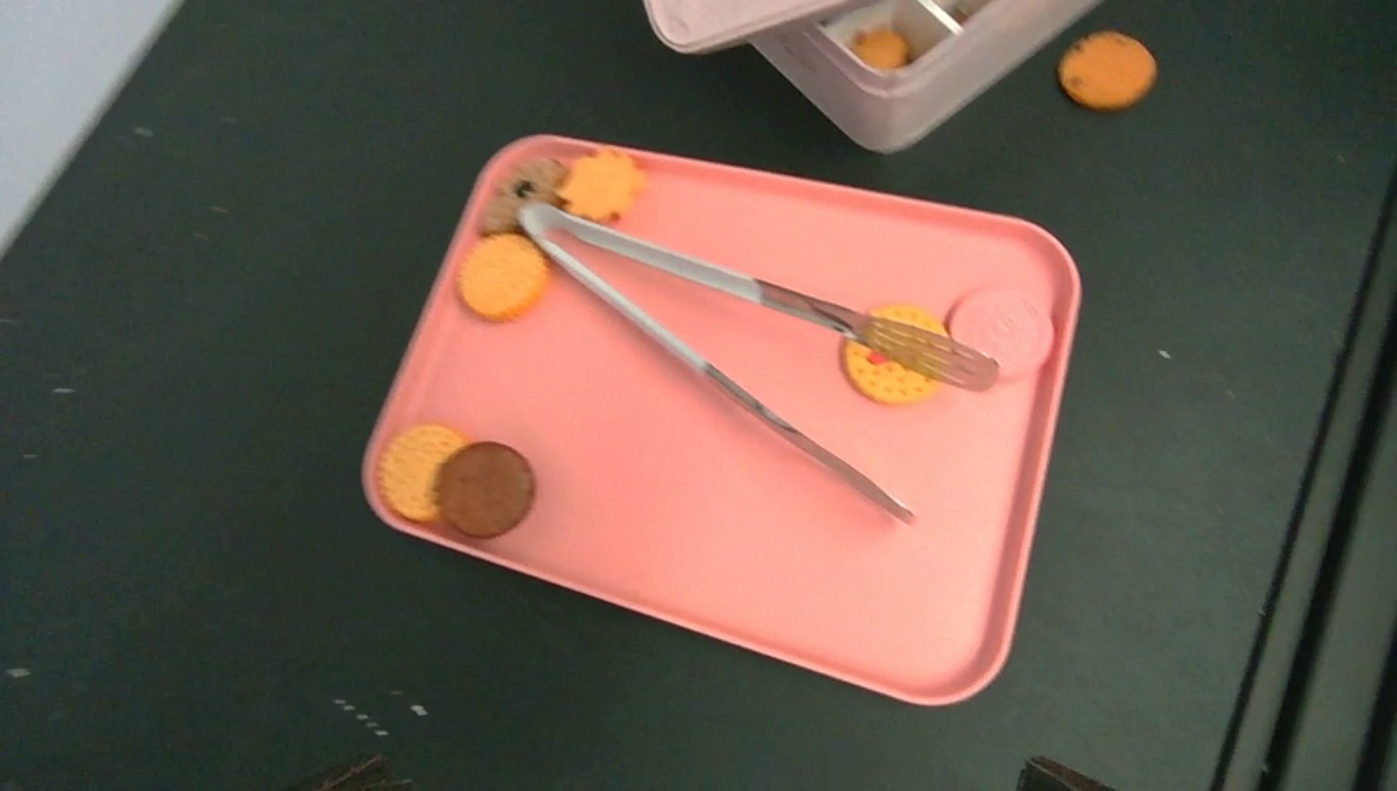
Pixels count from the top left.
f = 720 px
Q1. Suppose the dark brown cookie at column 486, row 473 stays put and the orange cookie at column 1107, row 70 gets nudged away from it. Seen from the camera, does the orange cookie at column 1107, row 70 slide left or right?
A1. Right

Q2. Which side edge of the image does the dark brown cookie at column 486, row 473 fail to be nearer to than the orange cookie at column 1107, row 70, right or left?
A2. Right

